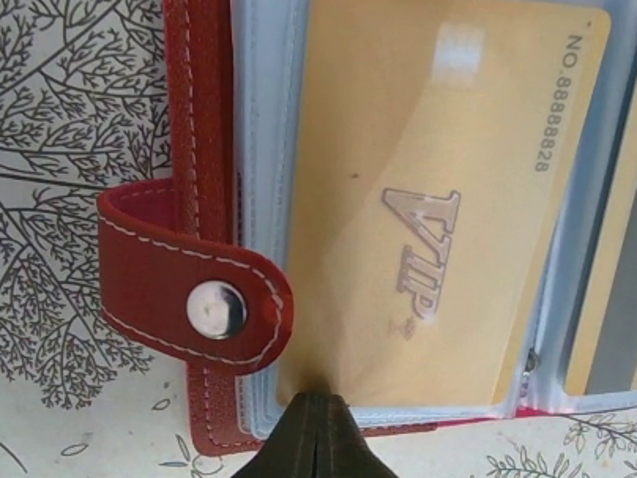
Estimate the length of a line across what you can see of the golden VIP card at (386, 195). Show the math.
Physical size ≈ 5.4 cm
Edges: (293, 187), (559, 210)
Size in pixels = √((559 − 293)² + (210 − 187)²) = 267 px
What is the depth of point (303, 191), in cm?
12.4
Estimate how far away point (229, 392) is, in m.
0.145
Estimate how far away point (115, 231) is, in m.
0.109
